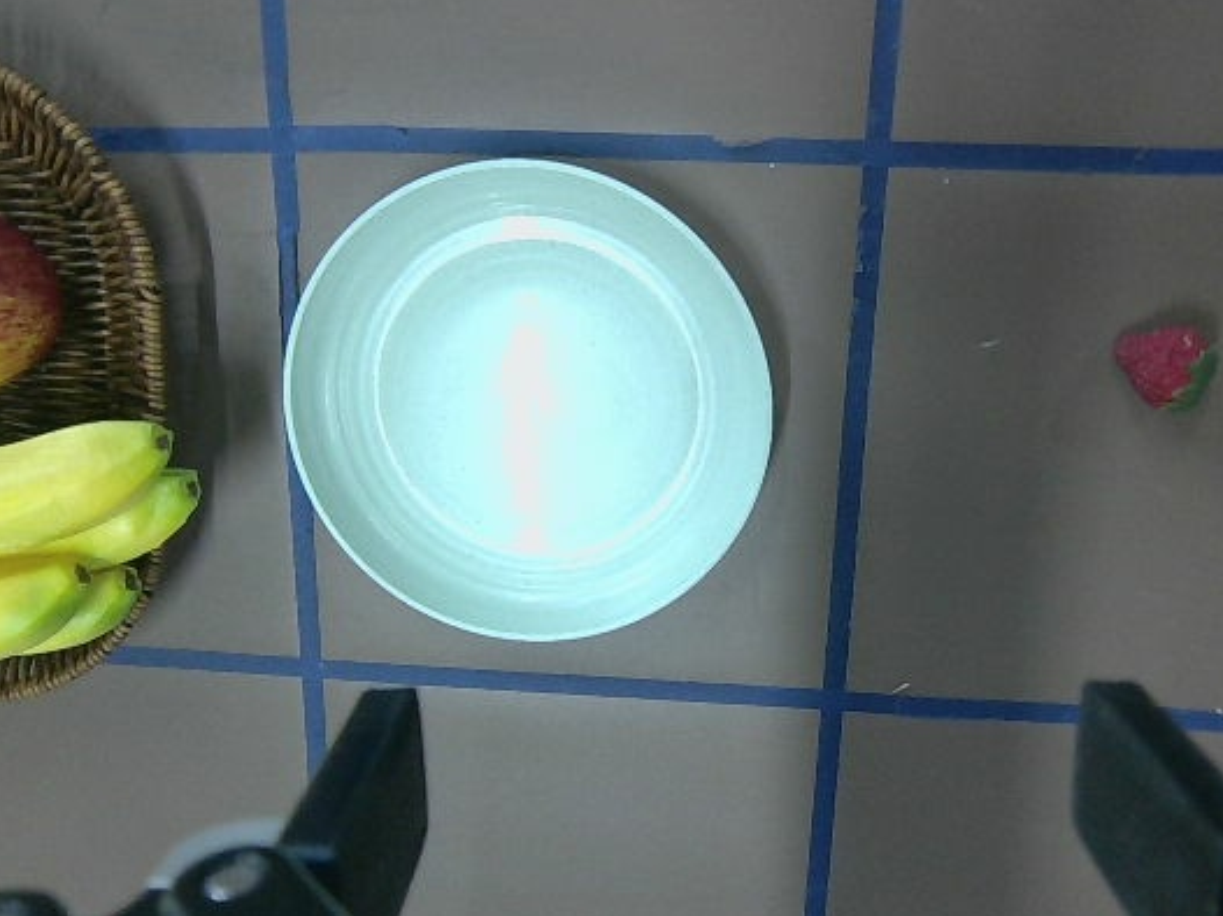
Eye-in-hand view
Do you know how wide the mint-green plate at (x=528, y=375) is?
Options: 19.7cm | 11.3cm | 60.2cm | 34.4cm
19.7cm
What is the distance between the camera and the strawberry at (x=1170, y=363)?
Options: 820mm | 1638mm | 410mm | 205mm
410mm
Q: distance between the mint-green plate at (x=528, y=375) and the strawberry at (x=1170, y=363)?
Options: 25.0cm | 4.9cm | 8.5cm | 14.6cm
25.0cm
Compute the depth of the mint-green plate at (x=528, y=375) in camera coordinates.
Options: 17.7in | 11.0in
17.7in
